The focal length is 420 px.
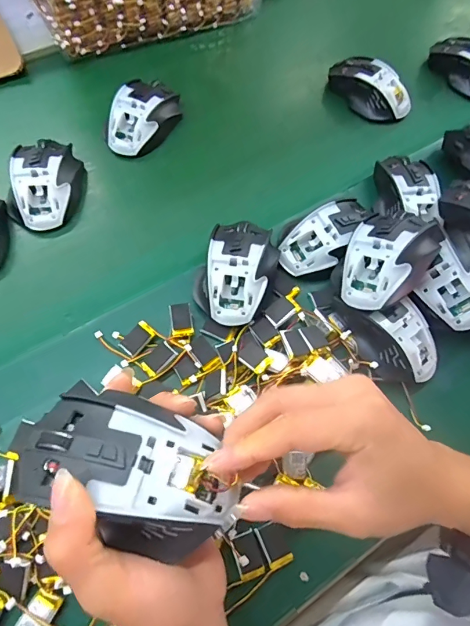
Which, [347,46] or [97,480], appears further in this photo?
[347,46]

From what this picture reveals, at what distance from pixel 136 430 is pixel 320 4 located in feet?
4.463

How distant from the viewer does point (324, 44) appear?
126.4 cm

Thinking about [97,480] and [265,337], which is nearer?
[97,480]

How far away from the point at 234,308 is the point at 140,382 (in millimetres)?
109

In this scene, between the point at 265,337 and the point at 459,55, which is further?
the point at 459,55

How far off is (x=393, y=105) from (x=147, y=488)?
55.4cm

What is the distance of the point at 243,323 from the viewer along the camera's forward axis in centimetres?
38.8

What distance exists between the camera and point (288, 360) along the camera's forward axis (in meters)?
0.376

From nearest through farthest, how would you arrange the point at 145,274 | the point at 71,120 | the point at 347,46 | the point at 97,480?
the point at 97,480, the point at 145,274, the point at 71,120, the point at 347,46

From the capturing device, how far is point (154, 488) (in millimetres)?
207

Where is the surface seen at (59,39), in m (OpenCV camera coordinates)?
(-0.223, -0.348, 0.528)

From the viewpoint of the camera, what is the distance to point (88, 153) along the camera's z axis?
0.510 m

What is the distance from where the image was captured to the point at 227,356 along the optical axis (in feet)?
1.249

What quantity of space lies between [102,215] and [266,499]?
383mm

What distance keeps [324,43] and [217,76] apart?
0.865 meters

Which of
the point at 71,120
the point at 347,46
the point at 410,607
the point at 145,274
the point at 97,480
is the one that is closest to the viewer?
the point at 97,480

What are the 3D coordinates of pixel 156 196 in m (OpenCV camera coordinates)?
(-0.096, -0.142, 0.508)

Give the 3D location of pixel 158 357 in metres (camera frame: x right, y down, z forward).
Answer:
(-0.070, 0.041, 0.376)

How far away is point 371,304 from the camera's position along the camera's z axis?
363 mm

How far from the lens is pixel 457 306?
38.8 centimetres

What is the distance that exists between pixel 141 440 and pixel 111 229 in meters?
0.327

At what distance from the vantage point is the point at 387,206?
456mm
